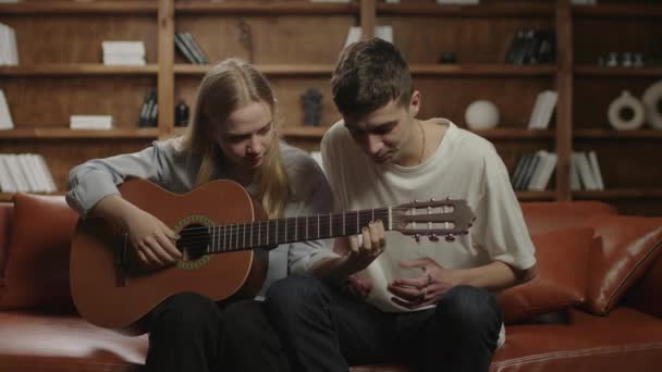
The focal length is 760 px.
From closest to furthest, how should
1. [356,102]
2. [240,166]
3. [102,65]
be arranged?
[356,102], [240,166], [102,65]

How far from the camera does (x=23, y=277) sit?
7.23 ft

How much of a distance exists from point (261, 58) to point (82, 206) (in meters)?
2.55

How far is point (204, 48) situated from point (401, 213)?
9.86 feet

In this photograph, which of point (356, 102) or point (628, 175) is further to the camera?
point (628, 175)

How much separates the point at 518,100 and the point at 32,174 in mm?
2790

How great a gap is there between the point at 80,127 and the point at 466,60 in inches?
87.9

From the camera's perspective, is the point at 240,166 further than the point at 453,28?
No

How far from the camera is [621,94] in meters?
4.50

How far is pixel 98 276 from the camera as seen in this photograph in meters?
1.88

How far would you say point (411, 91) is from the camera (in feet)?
5.57

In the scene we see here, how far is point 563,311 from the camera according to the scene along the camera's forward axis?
2.05 metres

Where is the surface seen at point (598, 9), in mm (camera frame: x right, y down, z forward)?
(1523, -1008, 4320)

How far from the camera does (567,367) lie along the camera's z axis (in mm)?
1735

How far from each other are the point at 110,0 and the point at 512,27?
7.49 ft

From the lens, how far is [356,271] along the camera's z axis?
1.69 m

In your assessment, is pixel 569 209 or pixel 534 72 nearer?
pixel 569 209

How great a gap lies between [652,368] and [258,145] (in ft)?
3.52

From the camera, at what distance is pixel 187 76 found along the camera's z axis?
430 centimetres

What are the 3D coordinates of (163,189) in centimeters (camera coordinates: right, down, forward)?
(-42, 1, 193)

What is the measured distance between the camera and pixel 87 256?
1.91 metres

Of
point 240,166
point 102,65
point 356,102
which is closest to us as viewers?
point 356,102

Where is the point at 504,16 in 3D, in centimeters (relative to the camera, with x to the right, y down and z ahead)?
(101, -98, 441)
